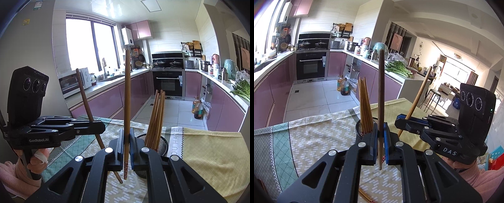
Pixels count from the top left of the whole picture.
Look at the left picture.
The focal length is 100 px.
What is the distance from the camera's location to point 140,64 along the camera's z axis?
2.546 m

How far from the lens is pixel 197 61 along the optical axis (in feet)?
5.804

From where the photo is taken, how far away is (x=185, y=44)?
68.54 inches

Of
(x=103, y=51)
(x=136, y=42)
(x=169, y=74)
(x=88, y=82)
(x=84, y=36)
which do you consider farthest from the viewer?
(x=136, y=42)

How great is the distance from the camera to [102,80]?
4.922 ft

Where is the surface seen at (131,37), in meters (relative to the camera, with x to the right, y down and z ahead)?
(0.157, -1.957, 2.103)

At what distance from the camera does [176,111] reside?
1.719m

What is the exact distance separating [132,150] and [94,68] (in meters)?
1.846

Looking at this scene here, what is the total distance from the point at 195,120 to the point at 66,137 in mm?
1811

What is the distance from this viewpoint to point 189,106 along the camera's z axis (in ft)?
5.835

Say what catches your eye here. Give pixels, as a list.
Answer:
- mesh cup [162,146]
- lighter chopstick [127,100]

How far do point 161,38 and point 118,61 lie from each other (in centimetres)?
142.1

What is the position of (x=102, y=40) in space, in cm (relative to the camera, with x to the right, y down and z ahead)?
(-51.0, -148.0, 168.7)

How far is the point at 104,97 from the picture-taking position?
100.5 cm

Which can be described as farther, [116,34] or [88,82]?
[116,34]

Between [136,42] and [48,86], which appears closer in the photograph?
[48,86]

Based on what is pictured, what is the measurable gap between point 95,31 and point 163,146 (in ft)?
7.304

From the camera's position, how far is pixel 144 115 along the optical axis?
1839 mm
